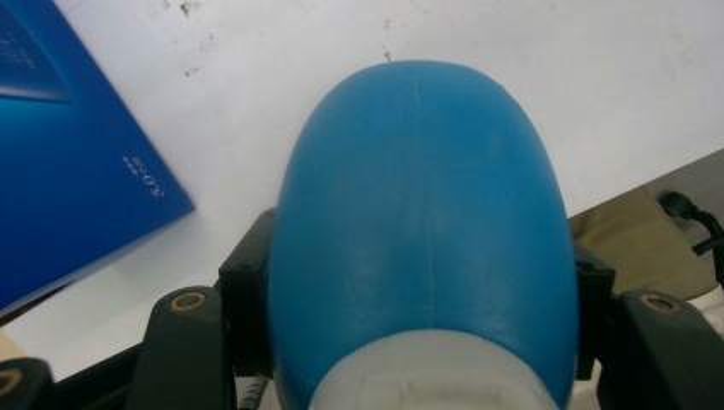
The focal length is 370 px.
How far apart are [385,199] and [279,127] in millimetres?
217

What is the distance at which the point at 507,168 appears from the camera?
0.242 feet

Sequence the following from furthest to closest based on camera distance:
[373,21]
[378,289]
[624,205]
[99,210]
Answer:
[624,205] → [373,21] → [99,210] → [378,289]

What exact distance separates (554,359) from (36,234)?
21.5 cm

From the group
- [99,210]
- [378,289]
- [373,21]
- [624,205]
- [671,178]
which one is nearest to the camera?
[378,289]

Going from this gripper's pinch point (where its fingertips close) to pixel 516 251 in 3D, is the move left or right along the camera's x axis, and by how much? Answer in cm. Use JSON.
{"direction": "right", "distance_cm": 1.8}

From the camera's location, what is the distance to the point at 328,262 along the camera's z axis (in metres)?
0.07

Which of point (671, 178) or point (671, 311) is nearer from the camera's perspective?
point (671, 311)

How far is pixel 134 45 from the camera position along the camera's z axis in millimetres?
262

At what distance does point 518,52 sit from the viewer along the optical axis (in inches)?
9.69

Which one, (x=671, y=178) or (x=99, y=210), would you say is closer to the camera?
(x=99, y=210)

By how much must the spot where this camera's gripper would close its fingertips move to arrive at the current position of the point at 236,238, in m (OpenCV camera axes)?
(-0.109, 0.018, 0.181)

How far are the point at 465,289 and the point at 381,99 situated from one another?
4.4 centimetres

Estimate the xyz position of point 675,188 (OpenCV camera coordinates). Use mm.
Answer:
(748, -41, 878)

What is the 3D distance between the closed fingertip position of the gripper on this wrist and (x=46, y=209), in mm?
179

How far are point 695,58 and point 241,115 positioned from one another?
307 mm

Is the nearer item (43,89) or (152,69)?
(43,89)

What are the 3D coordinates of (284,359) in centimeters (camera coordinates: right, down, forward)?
(-1.5, 2.9, 7.0)

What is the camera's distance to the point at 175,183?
27.9 centimetres

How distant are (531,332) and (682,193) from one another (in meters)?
1.10

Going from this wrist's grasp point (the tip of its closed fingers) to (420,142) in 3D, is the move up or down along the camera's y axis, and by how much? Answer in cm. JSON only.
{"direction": "up", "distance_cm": 2.0}

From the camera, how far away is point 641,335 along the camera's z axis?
2.39 inches

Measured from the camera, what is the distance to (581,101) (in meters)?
0.25

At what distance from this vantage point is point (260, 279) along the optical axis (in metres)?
0.08

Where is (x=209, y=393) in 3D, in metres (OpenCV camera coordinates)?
(-0.021, 0.026, 0.050)

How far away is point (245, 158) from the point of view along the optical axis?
0.28 m
